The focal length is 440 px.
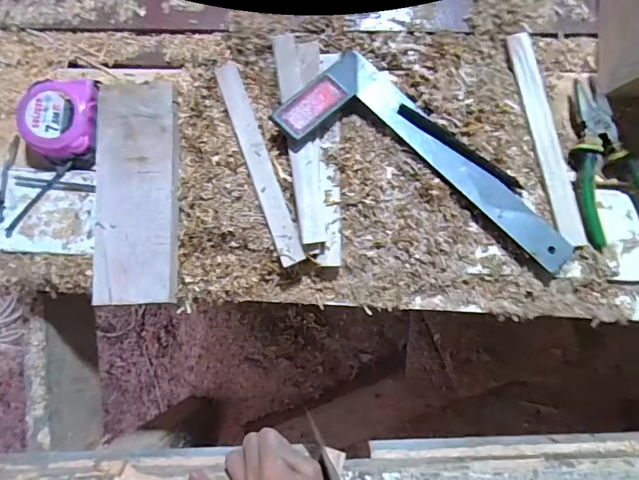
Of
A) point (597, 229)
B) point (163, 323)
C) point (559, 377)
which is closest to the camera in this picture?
point (597, 229)

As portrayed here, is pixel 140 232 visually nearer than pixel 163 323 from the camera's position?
Yes

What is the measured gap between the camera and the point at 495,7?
46.2cm

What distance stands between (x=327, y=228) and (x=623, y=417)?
0.863m

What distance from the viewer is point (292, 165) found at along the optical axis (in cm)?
43.9

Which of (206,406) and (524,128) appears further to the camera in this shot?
(206,406)

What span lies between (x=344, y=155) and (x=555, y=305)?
26.2 cm

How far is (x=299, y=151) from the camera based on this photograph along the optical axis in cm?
44.0

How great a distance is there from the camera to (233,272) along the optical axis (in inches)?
17.87

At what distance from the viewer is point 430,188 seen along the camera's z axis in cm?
45.3

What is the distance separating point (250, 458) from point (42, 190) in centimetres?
34.8

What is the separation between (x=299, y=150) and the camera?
1.446 feet

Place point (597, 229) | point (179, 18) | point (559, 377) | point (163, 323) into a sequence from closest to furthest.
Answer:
point (597, 229)
point (179, 18)
point (559, 377)
point (163, 323)

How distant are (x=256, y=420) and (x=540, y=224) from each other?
67.5 cm

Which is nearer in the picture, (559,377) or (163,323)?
(559,377)

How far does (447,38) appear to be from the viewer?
46.9 centimetres

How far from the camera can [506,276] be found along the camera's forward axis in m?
0.447

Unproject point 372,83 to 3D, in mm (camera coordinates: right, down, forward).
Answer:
(55, -161, 455)

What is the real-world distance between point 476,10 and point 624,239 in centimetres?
28.1

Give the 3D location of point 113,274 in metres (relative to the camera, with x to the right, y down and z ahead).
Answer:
(-0.199, 0.033, 0.427)

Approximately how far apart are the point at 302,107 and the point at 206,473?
36.9cm

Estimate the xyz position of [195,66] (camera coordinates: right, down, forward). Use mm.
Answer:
(-136, -191, 486)

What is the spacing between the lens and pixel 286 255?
0.431 metres
